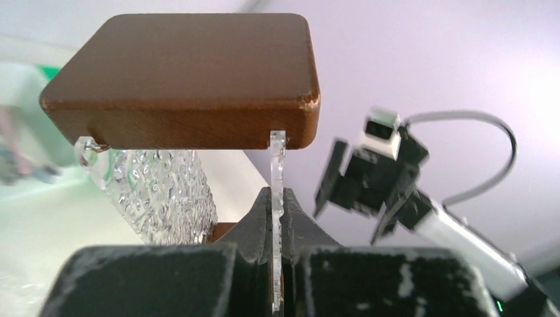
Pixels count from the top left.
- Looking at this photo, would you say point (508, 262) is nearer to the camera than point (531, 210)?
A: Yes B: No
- A
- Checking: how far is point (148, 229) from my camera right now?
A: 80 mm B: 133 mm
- B
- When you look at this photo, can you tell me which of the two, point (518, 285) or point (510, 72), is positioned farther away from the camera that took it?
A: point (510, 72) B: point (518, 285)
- A
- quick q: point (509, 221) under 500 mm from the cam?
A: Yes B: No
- B
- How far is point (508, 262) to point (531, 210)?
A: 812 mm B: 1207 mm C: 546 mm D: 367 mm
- D
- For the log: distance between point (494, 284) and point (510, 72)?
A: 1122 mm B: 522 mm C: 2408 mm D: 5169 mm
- B
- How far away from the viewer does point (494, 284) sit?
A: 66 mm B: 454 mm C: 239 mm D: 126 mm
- B
